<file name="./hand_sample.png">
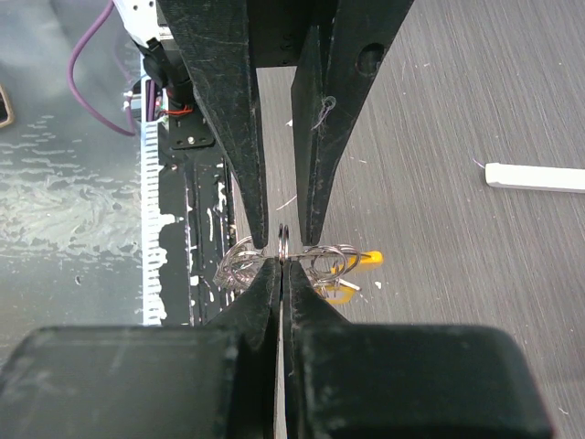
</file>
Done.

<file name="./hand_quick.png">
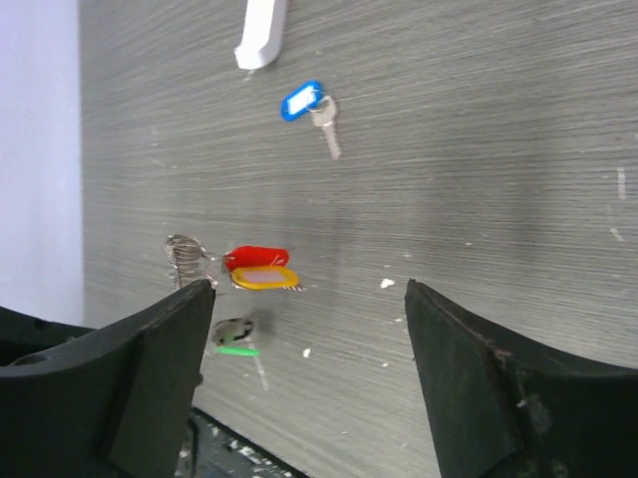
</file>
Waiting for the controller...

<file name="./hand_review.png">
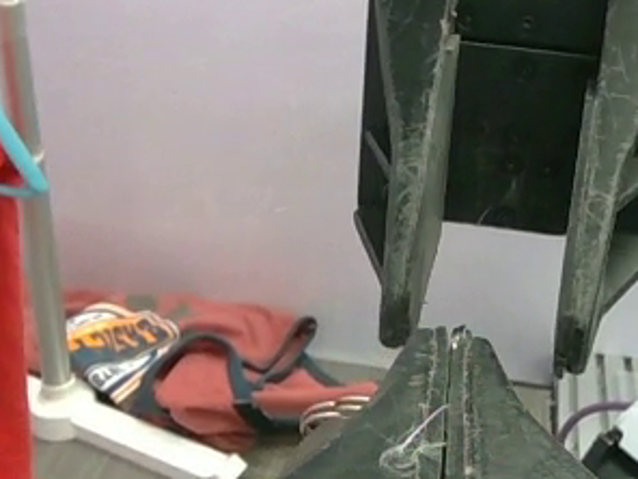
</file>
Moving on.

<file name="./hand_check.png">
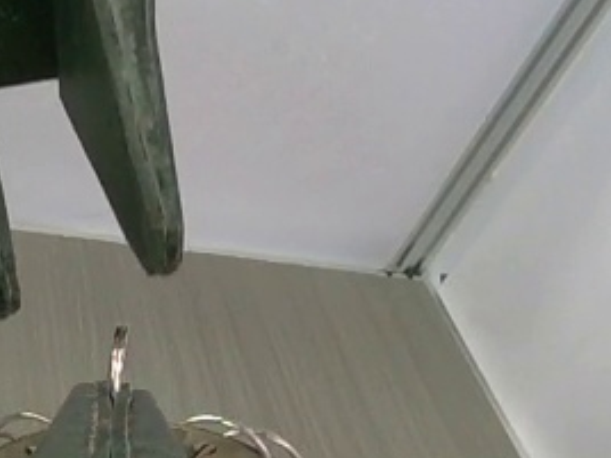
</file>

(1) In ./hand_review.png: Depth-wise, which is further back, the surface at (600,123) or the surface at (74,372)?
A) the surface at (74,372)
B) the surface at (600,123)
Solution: A
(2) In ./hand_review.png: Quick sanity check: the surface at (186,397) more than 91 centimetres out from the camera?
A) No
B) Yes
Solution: A
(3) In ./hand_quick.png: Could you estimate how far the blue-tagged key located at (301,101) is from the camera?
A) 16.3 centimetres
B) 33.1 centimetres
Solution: B
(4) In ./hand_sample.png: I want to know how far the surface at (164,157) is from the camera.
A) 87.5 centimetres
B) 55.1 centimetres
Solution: B
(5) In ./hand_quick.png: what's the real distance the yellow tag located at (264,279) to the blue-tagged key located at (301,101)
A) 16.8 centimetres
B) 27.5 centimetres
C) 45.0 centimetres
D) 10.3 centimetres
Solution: A
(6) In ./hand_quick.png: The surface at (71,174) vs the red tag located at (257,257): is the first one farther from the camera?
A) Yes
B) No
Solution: A
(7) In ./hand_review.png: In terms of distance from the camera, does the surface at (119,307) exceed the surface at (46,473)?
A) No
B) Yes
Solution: B
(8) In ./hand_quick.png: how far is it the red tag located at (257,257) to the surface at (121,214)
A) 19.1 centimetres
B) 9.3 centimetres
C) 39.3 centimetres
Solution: C
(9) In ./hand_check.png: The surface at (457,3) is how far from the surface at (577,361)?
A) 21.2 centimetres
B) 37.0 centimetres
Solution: B
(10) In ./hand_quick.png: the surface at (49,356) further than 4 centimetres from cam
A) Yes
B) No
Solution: A
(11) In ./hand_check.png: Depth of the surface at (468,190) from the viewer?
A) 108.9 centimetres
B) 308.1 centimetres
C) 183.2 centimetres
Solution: A
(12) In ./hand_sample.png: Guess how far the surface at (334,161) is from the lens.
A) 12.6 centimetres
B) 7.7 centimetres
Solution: A
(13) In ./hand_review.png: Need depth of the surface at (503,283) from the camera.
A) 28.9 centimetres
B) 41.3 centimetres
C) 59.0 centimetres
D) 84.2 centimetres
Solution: D
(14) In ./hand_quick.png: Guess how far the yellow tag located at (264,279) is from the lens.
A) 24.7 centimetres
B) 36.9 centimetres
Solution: A
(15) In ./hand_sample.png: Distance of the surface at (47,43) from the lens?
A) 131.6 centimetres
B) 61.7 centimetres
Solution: B
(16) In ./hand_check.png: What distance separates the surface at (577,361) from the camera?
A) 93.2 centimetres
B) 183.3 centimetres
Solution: A
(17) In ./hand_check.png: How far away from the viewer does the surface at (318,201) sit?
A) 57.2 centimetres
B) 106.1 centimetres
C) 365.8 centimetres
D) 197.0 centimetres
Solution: B
